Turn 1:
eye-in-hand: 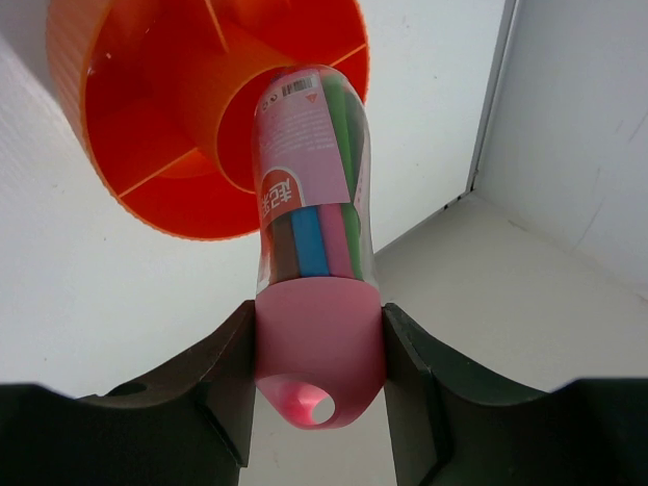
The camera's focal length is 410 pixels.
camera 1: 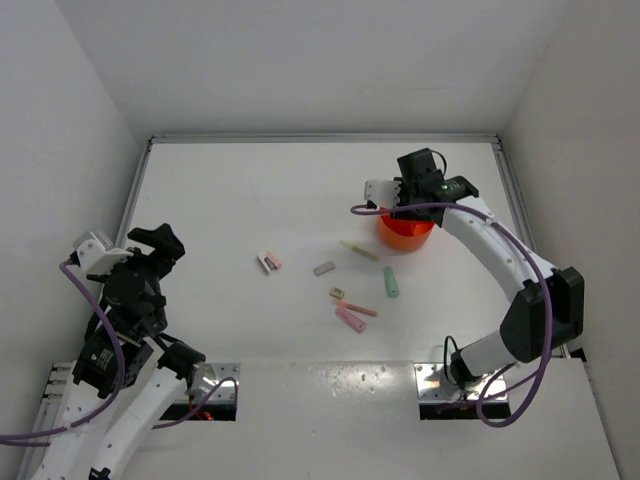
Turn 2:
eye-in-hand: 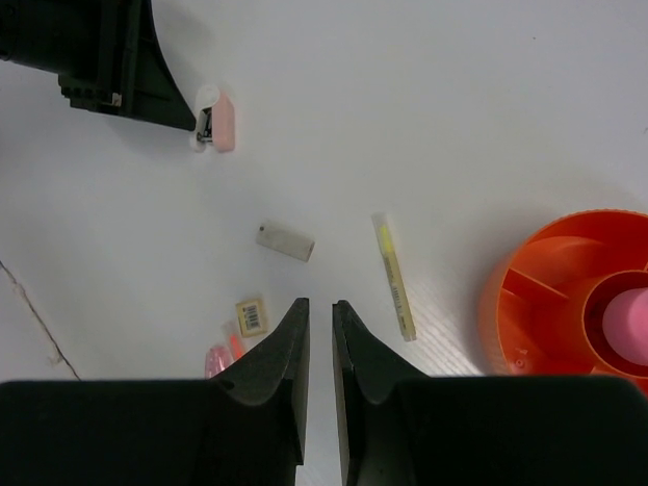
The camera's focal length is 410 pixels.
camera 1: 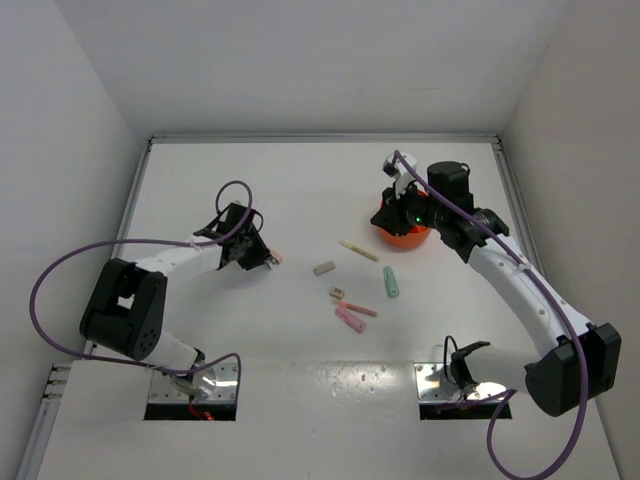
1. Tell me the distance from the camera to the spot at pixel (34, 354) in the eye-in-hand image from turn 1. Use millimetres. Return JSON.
{"estimate_mm": 313}
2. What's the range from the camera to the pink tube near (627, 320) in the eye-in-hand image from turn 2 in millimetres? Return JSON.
{"estimate_mm": 204}
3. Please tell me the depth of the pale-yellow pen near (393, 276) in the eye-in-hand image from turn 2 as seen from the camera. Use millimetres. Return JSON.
{"estimate_mm": 369}
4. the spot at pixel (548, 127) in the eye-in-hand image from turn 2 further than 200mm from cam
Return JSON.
{"estimate": true}
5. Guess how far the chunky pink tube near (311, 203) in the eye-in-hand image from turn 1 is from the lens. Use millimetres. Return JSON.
{"estimate_mm": 131}
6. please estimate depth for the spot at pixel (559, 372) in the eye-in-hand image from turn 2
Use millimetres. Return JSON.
{"estimate_mm": 300}
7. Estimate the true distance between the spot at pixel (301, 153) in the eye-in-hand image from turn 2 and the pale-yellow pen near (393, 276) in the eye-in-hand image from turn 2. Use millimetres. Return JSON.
{"estimate_mm": 154}
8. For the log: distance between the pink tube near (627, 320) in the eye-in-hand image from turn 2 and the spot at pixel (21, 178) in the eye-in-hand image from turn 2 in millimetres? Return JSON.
{"estimate_mm": 574}
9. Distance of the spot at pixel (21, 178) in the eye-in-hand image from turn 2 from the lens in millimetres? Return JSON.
{"estimate_mm": 464}
